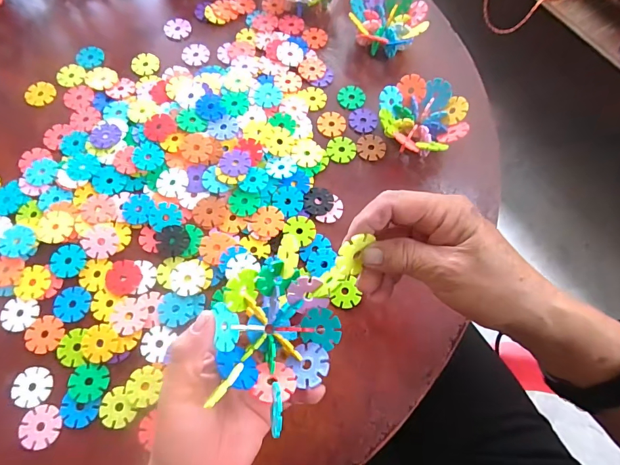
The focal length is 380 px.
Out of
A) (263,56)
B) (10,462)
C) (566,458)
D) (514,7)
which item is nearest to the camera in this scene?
(10,462)

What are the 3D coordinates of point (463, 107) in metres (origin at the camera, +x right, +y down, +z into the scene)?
(0.158, -0.129, 0.384)

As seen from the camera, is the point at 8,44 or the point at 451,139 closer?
the point at 451,139

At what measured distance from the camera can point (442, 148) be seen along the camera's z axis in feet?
1.212

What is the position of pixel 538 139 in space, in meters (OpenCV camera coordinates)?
(0.563, -0.229, 0.918)

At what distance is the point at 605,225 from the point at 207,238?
983mm

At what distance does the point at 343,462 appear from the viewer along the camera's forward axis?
0.305 metres

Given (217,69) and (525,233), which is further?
(525,233)

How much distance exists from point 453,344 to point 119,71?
46.2cm

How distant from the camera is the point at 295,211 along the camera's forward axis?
0.377 metres

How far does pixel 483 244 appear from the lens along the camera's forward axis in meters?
0.210

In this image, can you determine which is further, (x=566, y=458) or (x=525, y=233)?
(x=525, y=233)

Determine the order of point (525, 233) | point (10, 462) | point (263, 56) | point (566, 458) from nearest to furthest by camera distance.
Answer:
1. point (10, 462)
2. point (566, 458)
3. point (263, 56)
4. point (525, 233)

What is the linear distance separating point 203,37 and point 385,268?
0.384 meters

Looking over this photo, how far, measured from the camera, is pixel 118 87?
42.6cm

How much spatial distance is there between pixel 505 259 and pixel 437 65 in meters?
0.322

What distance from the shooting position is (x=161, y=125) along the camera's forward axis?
0.397 meters

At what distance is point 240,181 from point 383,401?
0.244 meters

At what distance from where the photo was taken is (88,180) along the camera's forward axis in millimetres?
380

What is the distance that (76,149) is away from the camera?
0.396 metres

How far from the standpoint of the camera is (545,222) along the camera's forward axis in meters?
0.963

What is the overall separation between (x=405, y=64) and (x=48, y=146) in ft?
1.356

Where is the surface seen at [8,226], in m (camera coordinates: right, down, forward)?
(-0.291, -0.006, 0.367)
